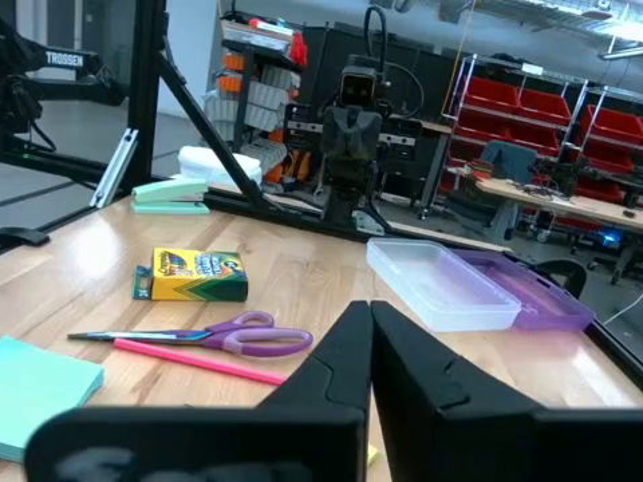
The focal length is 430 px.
Q1. Toward which side of the picture must the purple-handled scissors at (229, 335) be pushed to come into line with the gripper?
A1. right

Q2. Please indicate whether the pink pencil at (237, 370) is to the right or left of the gripper jaws in the image.
A2. left

